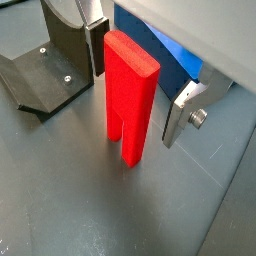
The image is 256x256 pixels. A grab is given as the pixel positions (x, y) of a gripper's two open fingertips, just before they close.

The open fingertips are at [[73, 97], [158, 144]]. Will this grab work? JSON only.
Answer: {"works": false, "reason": "slips"}

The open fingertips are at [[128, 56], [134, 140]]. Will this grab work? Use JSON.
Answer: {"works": true}

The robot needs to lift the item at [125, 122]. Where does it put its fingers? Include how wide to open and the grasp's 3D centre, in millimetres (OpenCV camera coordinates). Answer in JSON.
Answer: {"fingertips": [[83, 96], [164, 81]], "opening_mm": 77, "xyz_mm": [1, -27, 143]}

